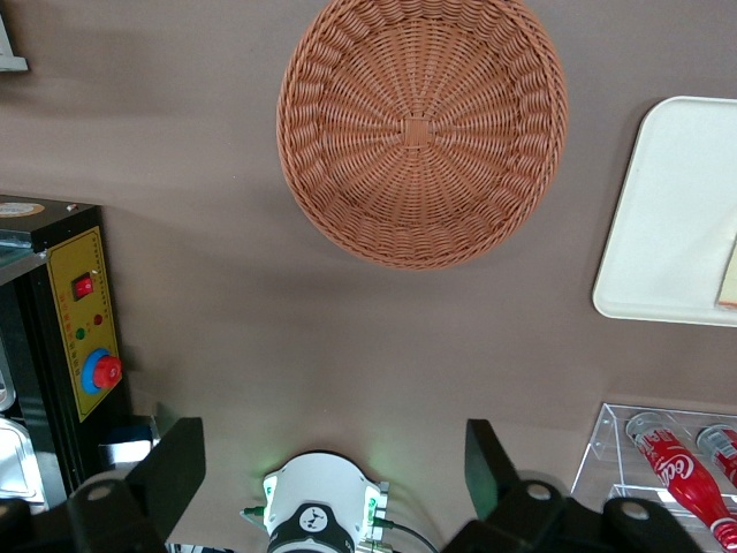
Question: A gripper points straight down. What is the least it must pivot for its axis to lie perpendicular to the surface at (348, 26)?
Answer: approximately 58 deg

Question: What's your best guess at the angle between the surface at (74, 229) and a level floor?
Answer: approximately 88 deg

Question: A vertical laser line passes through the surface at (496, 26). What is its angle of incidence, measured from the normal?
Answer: approximately 63 deg

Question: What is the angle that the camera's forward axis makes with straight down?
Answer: approximately 23 deg

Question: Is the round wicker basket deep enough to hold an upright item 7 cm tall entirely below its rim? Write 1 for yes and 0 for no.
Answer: 0

